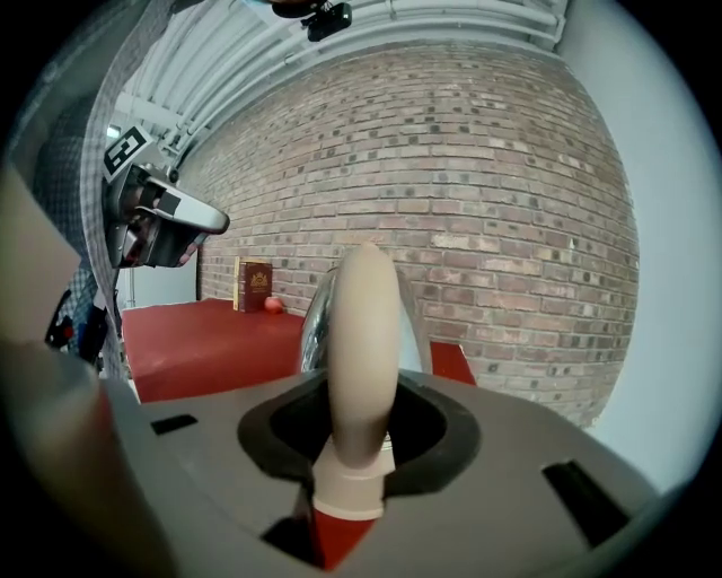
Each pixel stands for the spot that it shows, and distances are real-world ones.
1. How far is the point at (342, 159) to the point at (281, 300)?
~68.1 cm
2. Which sits closer to the camera, the point at (359, 362) or the point at (281, 300), in this frame?
The point at (359, 362)
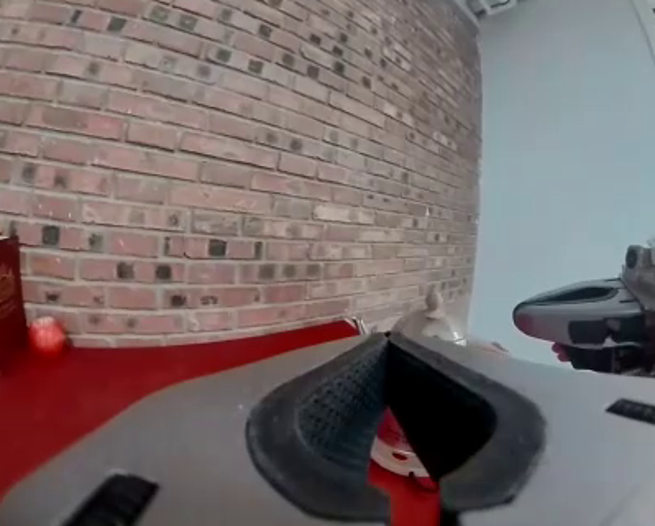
3. How far is the point at (485, 293) to the point at (517, 107)?
~111.7 cm
4. Which sits closer to the camera, the point at (517, 107) or the point at (297, 306), in this frame?
The point at (297, 306)
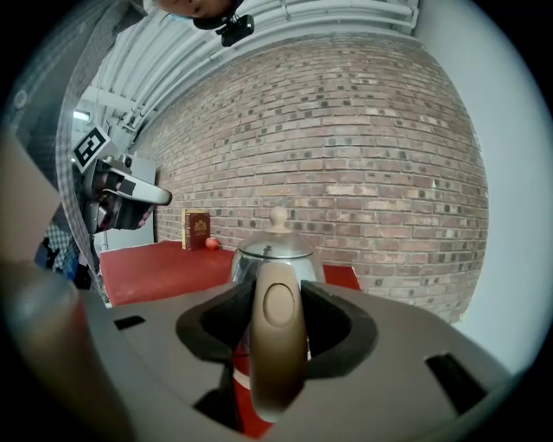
5. How far is the point at (174, 237) to the point at (359, 163)?
~142.6 cm
6. Which sits closer to the camera, the point at (228, 252) or the point at (174, 237), in this frame?
The point at (228, 252)
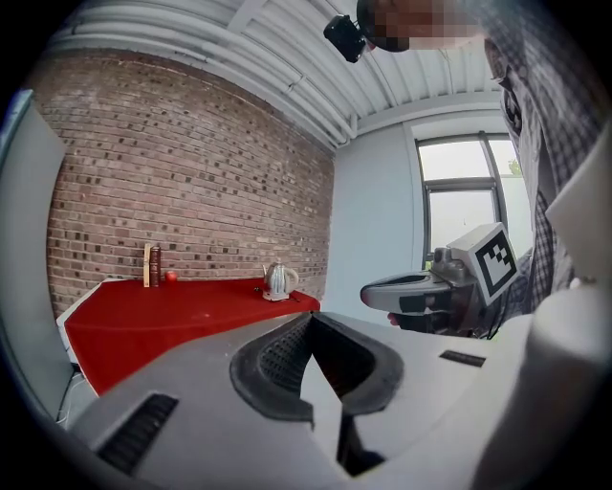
7. How far is the point at (352, 150) to the point at (306, 197)?
~103.5 cm
8. Which sits closer to the camera, the point at (295, 162) or the point at (352, 150), in this frame?
The point at (295, 162)
